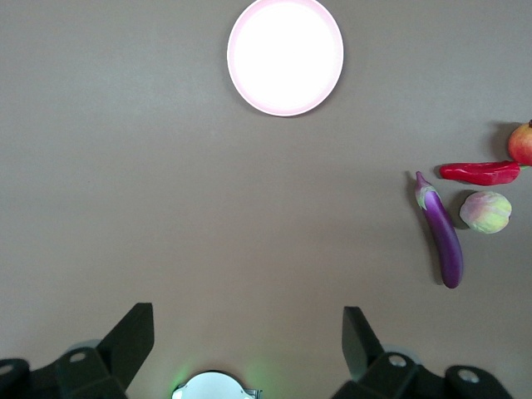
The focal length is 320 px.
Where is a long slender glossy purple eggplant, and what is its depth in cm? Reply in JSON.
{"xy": [442, 229], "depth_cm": 60.2}
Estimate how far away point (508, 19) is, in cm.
55.1
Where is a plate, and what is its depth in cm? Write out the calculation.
Location: (285, 47)
Edges: (227, 58), (342, 58)
Size in pixels = 342 - 227 = 115 px
Physical size ≈ 20.0 cm
Depth = focal length · physical size / size in pixels = 320 · 20.0 / 115 = 55.7 cm
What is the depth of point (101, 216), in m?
0.652
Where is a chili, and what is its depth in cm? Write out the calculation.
Location: (486, 174)
Edges: (480, 163), (481, 185)
Size in pixels = √((481 - 480)² + (185 - 163)²) = 22 px
Physical size ≈ 3.9 cm
Depth = focal length · physical size / size in pixels = 320 · 3.9 / 22 = 56.7 cm
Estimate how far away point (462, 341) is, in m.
0.693
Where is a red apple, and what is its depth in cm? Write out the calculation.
Location: (519, 143)
Edges: (519, 126), (519, 163)
Size in pixels = 163 - 126 = 37 px
Physical size ≈ 6.4 cm
Depth = focal length · physical size / size in pixels = 320 · 6.4 / 37 = 55.4 cm
